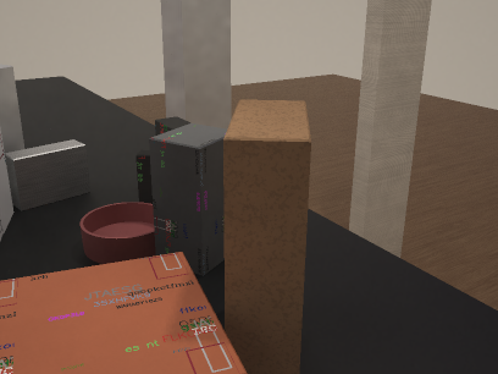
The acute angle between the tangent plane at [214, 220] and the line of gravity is 0 degrees.
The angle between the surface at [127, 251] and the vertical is 2 degrees.
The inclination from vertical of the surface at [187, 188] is 0 degrees.
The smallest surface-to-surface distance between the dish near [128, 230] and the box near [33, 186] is 7.0 centimeters.
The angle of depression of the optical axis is 21 degrees.
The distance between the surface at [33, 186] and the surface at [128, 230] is 9.3 centimeters.
